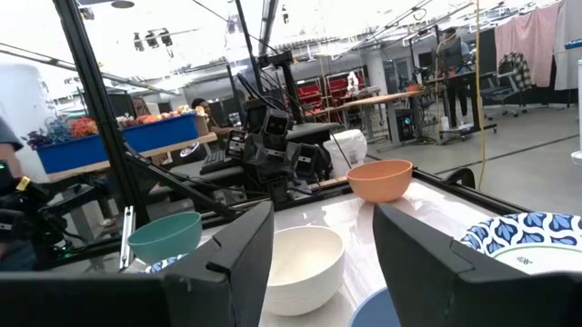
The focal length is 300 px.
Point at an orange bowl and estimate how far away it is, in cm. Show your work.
Location: (378, 180)
Edges: (348, 181), (410, 181)
Size in pixels = 410 - 348 = 62 px
Real size: about 12.9 cm
Distance from the camera = focal length * real size / size in pixels = 300 * 12.9 / 62 = 62.4 cm
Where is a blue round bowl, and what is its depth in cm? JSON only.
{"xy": [376, 308], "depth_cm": 28.7}
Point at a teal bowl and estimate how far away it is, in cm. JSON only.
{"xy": [165, 245], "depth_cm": 49.7}
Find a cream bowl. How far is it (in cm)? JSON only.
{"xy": [296, 271], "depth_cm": 43.5}
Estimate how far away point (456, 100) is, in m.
3.74
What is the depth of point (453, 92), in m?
3.67
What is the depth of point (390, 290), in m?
0.09
